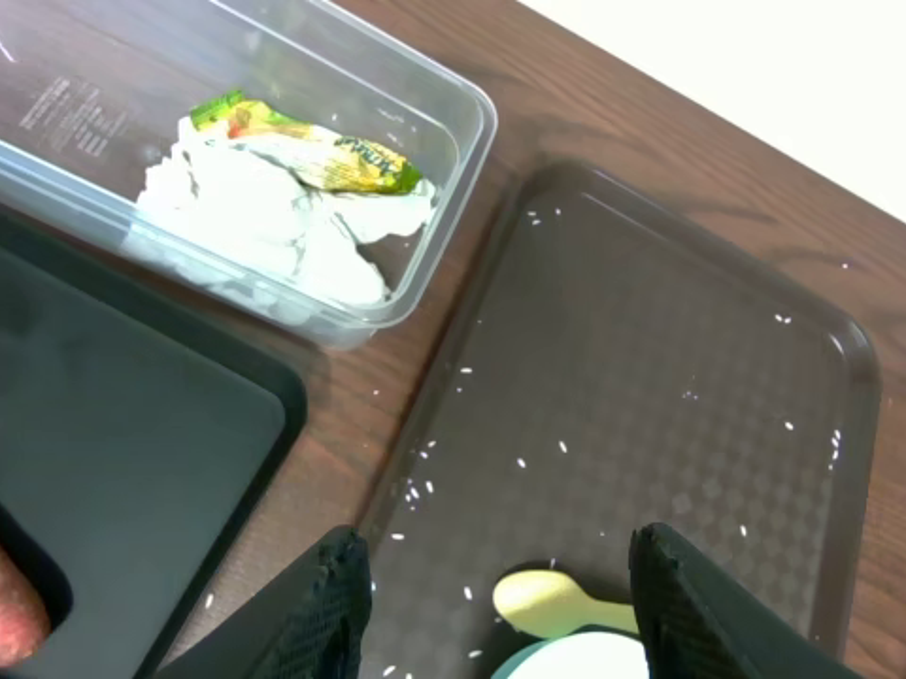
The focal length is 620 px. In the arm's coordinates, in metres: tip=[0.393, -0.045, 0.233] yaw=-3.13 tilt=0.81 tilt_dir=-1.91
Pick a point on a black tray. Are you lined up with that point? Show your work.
Black tray: at (635, 402)
Going straight down, the gripper lands at: (332, 534)
Gap right in the picture ≈ 0.177 m
Gap up in the picture ≈ 0.080 m
Picture right, in the arm's axes = (cos(yaw), sin(yaw)) = (cos(-3.13), sin(-3.13)) = (-1.000, -0.012)
Picture up, in the arm's axes = (-sin(yaw), cos(yaw)) = (0.012, -1.000)
Move = gap right · picture right + gap up · picture up = 0.177 · (-1.000, -0.012) + 0.080 · (0.012, -1.000) = (-0.176, -0.082) m
New position = tip + move = (0.393, -0.045) + (-0.176, -0.082) = (0.217, -0.127) m
Length of the move = √((-0.176)² + (-0.082)²) = 0.194 m
Lined up (within 0.02 m)? 0.194 ≥ 0.02, so no
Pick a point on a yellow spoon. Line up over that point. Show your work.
Yellow spoon: at (542, 602)
Going straight down, the gripper lands at: (332, 534)
Gap right in the picture ≈ 0.114 m
Gap up in the picture ≈ -0.034 m
Picture right, in the arm's axes = (cos(yaw), sin(yaw)) = (cos(-3.13), sin(-3.13)) = (-1.000, -0.012)
Picture up, in the arm's axes = (-sin(yaw), cos(yaw)) = (0.012, -1.000)
Move = gap right · picture right + gap up · picture up = 0.114 · (-1.000, -0.012) + (-0.034) · (0.012, -1.000) = (-0.114, 0.033) m
New position = tip + move = (0.393, -0.045) + (-0.114, 0.033) = (0.279, -0.012) m
Length of the move = √((-0.114)² + 0.033²) = 0.119 m
Lined up already (within 0.02 m)? 0.119 ≥ 0.02, so no
